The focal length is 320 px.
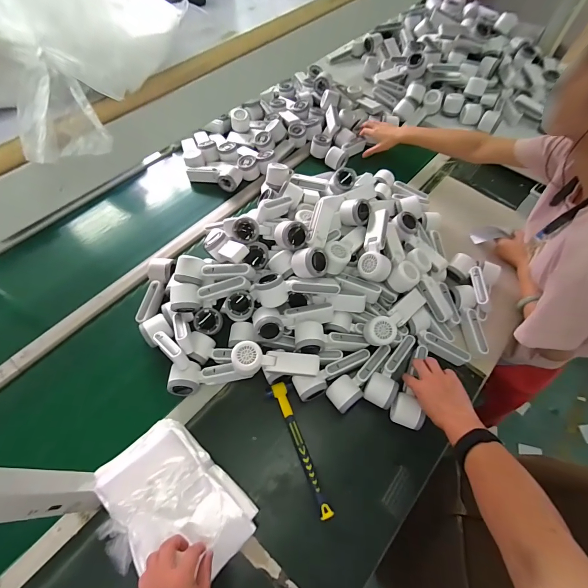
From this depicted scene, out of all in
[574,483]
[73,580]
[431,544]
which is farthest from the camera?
[574,483]

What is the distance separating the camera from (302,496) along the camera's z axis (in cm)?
57.3

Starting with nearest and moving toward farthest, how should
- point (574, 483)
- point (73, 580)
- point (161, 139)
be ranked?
1. point (73, 580)
2. point (574, 483)
3. point (161, 139)

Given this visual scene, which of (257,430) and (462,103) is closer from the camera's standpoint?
(257,430)

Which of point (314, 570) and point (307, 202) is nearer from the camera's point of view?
point (314, 570)

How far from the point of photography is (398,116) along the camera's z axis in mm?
1085

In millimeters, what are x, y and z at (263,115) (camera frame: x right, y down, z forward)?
(-103, -606, 1099)

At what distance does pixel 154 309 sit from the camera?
2.397 ft

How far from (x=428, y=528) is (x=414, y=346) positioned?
400mm

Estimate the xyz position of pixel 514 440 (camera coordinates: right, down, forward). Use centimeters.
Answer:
(93.3, 62.0, 136.9)

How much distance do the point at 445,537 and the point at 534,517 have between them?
0.466m

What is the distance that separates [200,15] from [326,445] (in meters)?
0.653

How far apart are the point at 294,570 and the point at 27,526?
22.12 inches

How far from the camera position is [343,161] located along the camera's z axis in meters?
0.977

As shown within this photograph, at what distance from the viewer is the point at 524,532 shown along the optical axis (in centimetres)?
33.4

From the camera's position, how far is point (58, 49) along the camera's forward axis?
0.197 metres

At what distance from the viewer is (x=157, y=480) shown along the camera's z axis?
516mm

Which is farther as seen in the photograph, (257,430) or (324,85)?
(324,85)

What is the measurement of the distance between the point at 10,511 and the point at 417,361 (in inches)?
24.81

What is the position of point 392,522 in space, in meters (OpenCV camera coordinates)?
(0.170, 0.397, 0.562)

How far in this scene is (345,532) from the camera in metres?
0.553

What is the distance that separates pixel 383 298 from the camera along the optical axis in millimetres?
730

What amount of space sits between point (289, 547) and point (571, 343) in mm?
626
